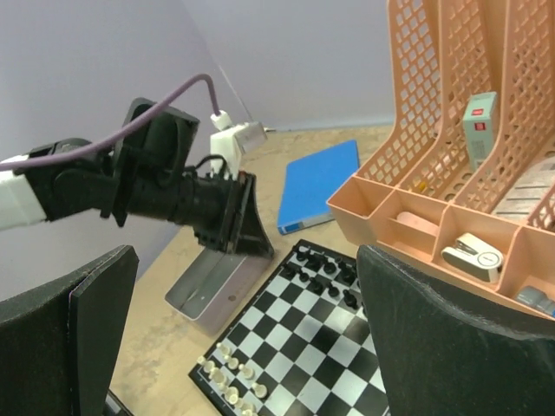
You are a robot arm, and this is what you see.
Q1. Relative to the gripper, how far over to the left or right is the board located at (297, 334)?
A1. For the board located at (297, 334): 67 mm right.

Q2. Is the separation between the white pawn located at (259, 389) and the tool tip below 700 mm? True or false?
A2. true

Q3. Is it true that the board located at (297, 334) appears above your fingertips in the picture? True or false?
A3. False.

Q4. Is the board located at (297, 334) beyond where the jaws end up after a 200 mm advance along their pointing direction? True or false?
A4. false

